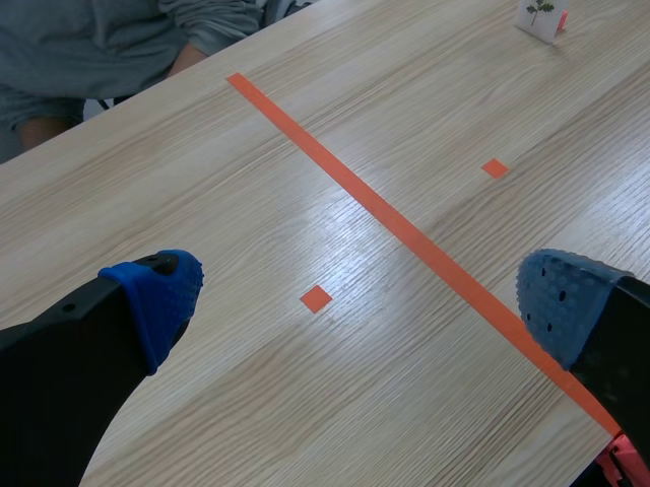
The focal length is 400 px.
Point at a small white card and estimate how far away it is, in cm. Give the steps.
Position in the image: (538, 16)
Opposite edges: (515, 22), (565, 22)
Size in pixels = 565 - 515 = 50 px
Real size ≈ 5.8 cm
Depth = focal length × real size / size in pixels = 400 × 5.8 / 50 = 46.4 cm
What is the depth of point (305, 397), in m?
0.297
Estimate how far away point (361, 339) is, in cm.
31.5
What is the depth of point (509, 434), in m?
0.268
